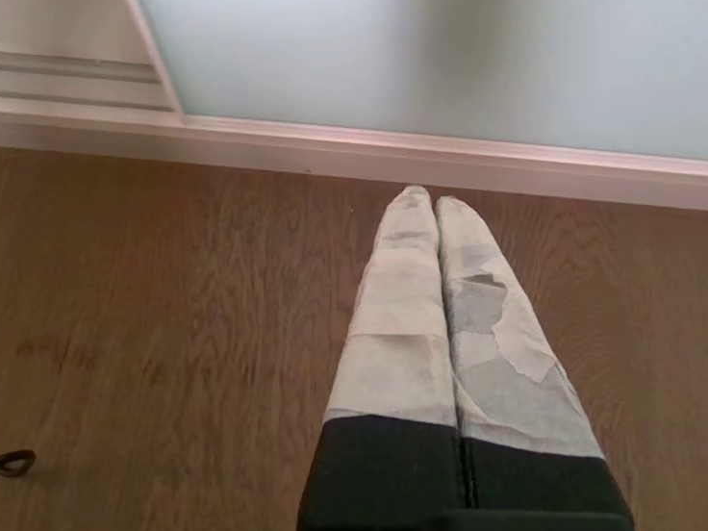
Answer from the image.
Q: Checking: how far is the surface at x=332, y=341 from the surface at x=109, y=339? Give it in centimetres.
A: 25.9 cm
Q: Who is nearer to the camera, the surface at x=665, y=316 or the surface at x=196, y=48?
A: the surface at x=196, y=48
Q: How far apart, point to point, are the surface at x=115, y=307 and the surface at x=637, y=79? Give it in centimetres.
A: 63.3 cm
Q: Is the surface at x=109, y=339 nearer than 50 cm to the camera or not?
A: no
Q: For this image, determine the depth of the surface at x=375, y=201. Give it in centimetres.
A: 80.1 cm
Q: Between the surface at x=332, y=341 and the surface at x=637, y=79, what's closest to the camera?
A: the surface at x=637, y=79
